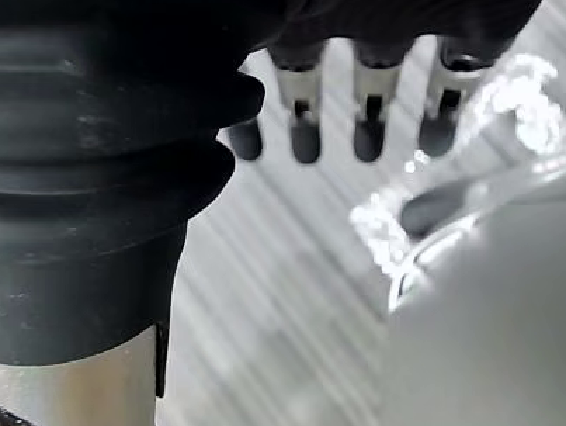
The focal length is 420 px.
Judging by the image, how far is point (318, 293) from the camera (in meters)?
0.581

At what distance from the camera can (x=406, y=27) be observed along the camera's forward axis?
78 mm

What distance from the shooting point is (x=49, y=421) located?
0.084m

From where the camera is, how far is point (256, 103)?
64 millimetres

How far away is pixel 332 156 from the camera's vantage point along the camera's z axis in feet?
1.835

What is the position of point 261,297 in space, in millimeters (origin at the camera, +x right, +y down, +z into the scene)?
(-28, 119, 605)

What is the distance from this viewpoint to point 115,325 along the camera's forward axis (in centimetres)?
7.2

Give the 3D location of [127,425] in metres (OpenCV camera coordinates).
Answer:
(-0.034, 0.046, 0.096)

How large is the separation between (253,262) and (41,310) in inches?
21.28

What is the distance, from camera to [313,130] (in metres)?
0.156

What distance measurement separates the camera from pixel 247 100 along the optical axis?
0.199 ft

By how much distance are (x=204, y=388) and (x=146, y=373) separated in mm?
603

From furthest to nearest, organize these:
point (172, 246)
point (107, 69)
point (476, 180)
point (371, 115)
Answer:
1. point (476, 180)
2. point (371, 115)
3. point (172, 246)
4. point (107, 69)

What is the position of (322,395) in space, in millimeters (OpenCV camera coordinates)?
(56, 253, 590)

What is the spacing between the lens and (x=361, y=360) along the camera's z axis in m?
0.570

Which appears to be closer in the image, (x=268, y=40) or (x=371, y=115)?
(x=268, y=40)

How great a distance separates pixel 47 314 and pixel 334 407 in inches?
23.09

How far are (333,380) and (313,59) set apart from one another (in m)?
0.552

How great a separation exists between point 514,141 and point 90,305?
0.538 meters

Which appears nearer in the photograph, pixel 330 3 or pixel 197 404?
pixel 330 3

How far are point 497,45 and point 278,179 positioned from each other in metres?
0.494

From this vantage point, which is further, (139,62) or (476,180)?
(476,180)

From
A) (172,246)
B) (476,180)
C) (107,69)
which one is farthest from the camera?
(476,180)
